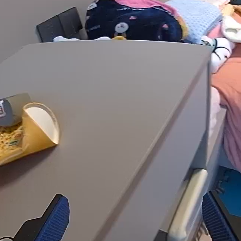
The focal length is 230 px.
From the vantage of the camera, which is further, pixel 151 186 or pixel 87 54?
pixel 87 54

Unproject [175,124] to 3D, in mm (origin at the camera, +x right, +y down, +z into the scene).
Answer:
(62, 4, 253)

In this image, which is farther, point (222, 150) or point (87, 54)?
point (222, 150)

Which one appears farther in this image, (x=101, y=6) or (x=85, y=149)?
(x=101, y=6)

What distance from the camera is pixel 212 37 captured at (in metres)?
0.846

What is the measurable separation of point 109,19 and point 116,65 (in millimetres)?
360

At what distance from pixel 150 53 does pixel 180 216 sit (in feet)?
1.121

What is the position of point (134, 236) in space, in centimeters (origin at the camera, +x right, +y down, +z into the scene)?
(1.4, 12.2, 22.0)

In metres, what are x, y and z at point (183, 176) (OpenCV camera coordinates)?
(0.103, 0.091, 0.360)

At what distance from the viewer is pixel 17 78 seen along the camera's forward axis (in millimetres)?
412

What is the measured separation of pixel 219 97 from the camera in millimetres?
698

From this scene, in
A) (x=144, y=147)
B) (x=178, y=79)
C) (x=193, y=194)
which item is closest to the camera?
(x=144, y=147)

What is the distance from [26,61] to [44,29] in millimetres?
201

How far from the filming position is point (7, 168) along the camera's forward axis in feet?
0.744

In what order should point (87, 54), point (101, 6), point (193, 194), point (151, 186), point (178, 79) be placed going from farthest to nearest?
point (101, 6) > point (193, 194) > point (87, 54) > point (178, 79) > point (151, 186)

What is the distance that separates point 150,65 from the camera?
0.324 metres

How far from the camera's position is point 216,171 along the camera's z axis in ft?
2.769

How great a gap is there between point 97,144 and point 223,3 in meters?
1.494

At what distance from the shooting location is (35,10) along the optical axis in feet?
1.896

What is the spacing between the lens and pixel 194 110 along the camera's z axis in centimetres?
31.8

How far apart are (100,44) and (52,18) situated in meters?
0.309

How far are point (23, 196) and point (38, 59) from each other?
34.8 centimetres

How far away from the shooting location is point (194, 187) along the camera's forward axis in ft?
1.633
